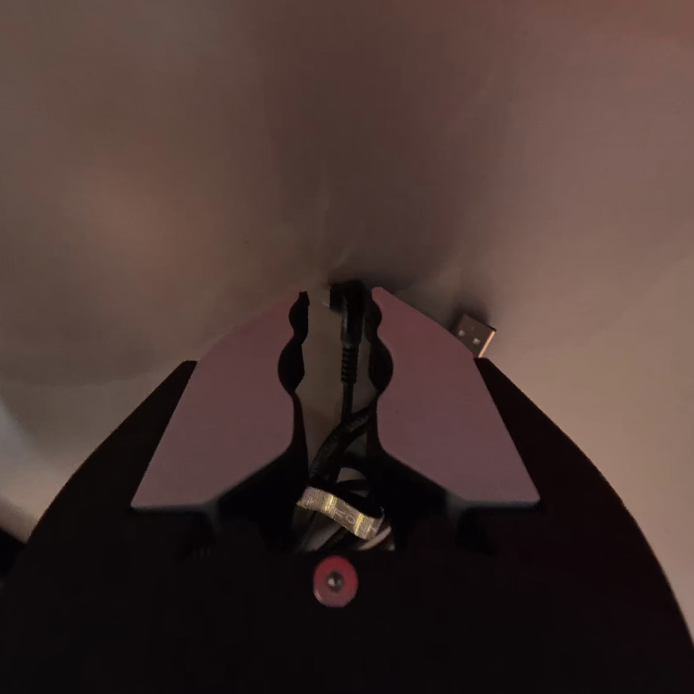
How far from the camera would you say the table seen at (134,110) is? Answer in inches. Close to 6 inches.
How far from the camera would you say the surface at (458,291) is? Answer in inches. Close to 5 inches.
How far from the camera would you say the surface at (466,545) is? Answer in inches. Close to 3 inches.
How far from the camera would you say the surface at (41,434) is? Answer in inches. Close to 9 inches.
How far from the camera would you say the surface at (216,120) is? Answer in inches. Close to 5 inches.
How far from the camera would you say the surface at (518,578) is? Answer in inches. Close to 2 inches.
